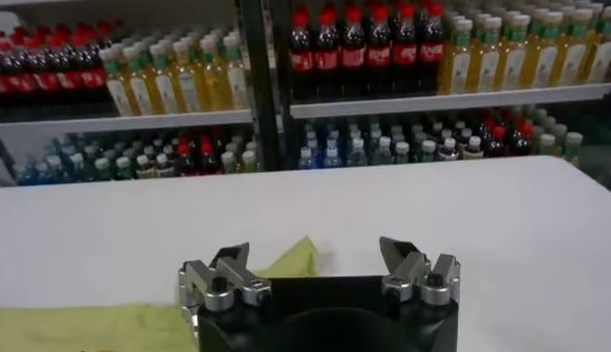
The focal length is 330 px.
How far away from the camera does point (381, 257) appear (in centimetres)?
33.6

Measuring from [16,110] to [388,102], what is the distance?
113.8 centimetres

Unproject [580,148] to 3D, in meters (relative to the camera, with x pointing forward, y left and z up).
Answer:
(0.992, -0.844, 0.084)

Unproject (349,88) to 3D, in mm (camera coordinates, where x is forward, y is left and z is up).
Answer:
(945, -126, 249)

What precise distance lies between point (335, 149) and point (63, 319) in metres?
0.82

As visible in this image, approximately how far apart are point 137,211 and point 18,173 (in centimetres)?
113.2

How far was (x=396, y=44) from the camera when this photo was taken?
2.883 feet

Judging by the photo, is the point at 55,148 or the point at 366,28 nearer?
the point at 366,28

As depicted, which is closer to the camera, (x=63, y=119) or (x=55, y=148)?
(x=63, y=119)

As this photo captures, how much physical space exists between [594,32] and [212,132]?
1.14 metres

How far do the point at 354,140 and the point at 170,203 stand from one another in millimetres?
668

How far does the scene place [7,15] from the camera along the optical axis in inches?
45.78

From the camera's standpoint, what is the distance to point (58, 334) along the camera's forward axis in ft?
0.94

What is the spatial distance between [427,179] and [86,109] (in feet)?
3.39

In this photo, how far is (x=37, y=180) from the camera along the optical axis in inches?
45.05

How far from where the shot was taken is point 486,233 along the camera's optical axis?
353 millimetres

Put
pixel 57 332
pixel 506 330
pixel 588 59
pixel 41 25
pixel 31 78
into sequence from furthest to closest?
pixel 41 25, pixel 31 78, pixel 588 59, pixel 57 332, pixel 506 330

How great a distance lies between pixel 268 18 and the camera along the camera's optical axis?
2.563 ft

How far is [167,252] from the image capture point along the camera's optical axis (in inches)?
14.49

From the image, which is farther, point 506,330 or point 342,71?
point 342,71

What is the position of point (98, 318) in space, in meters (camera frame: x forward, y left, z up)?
(0.299, 0.188, -0.130)

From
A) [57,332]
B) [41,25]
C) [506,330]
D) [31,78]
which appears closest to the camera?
[506,330]

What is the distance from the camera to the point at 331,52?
0.89m
